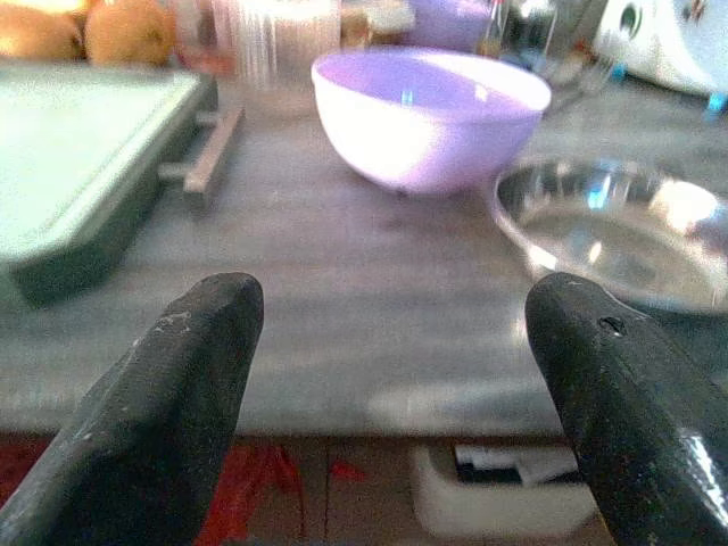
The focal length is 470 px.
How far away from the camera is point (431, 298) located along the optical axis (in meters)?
0.200

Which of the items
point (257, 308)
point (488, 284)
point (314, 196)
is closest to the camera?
point (257, 308)

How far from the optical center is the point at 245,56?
36.6cm

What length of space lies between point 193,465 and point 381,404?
0.098 m

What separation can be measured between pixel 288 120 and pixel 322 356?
25.1 cm

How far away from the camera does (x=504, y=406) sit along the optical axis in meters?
0.161

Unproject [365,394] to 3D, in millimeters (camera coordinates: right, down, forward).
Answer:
(0, 42, 158)

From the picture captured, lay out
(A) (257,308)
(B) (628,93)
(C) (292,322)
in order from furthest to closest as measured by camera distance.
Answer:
(B) (628,93), (C) (292,322), (A) (257,308)

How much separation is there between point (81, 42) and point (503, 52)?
463 millimetres

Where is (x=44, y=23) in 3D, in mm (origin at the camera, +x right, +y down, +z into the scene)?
(-269, -208, 383)

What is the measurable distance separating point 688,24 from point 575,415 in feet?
1.863

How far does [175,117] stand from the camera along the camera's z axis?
0.300m

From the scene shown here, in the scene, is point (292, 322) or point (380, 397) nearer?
point (380, 397)

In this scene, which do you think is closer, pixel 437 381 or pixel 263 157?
pixel 437 381

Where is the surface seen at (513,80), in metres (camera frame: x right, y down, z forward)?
(0.093, -0.121, 0.289)

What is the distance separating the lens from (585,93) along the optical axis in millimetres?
492

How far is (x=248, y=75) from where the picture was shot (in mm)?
374

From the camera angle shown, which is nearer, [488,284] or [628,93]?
[488,284]

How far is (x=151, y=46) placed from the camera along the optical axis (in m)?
0.431

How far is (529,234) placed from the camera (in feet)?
0.768

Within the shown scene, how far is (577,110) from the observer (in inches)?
17.38

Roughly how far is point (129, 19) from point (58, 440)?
18.45 inches

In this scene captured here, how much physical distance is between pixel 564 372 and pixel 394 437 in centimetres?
9.1
